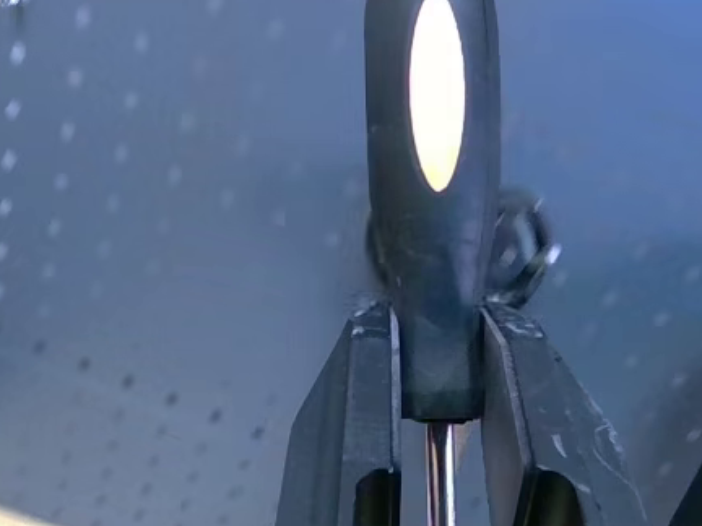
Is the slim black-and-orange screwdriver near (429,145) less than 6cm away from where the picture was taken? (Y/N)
N.

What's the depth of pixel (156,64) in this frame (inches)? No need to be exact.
10in.

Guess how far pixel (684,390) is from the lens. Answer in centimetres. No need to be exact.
29cm.

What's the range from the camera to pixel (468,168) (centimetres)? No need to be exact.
11cm.

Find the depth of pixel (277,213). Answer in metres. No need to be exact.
0.28m.

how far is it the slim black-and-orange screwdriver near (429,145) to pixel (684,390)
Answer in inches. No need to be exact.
9in.

